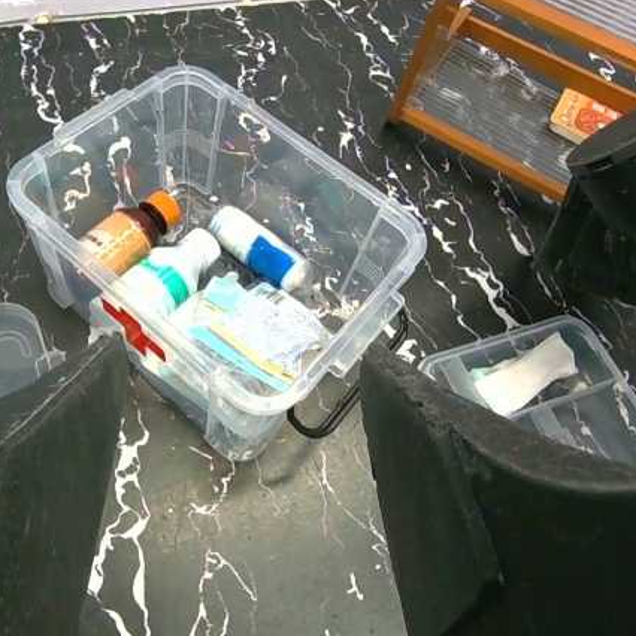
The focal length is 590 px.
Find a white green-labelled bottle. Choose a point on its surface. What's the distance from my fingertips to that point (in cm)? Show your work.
Where the fingertips would meet: pixel (240, 356), depth ≈ 14.9 cm
White green-labelled bottle: pixel (163, 278), depth ≈ 40.7 cm
Ahead = object depth - fingertip depth = 40.7 - 14.9 = 25.8 cm
Right of the fingertips ≈ -5.7 cm
Down from the fingertips ≈ -2.1 cm
Total distance = √(ahead² + right² + down²) = √(25.8² + (-5.7)² + (-2.1)²) = 26.5 cm
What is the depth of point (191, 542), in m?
0.363
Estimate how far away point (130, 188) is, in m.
0.452
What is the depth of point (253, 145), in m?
0.412
